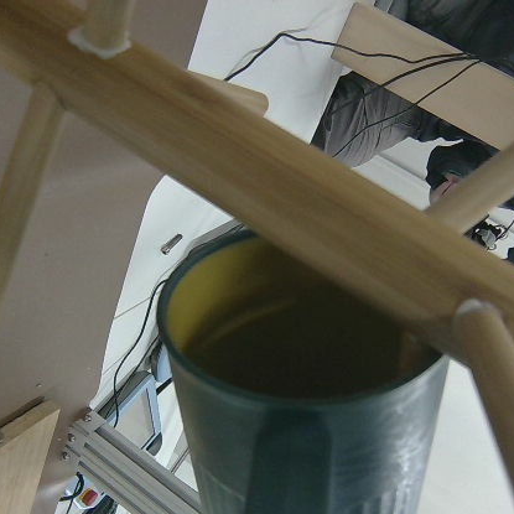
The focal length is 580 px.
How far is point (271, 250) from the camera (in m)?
0.16
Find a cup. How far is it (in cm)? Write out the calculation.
Location: (301, 510)
Opposite edges: (187, 439), (445, 376)
Size in pixels = sqrt((445 - 187)**2 + (439 - 376)**2) = 266 px
Physical size ~ 6.2 cm
Depth = focal length * physical size / size in pixels = 580 * 6.2 / 266 = 13.5 cm
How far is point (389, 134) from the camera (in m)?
1.22
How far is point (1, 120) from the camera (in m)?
0.30
